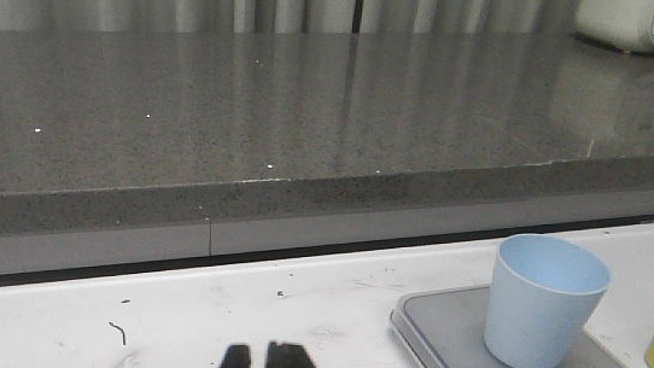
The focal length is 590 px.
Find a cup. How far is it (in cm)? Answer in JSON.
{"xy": [526, 329], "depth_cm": 41.7}
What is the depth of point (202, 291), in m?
0.57
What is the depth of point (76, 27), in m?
1.07
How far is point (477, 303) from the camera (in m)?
0.51
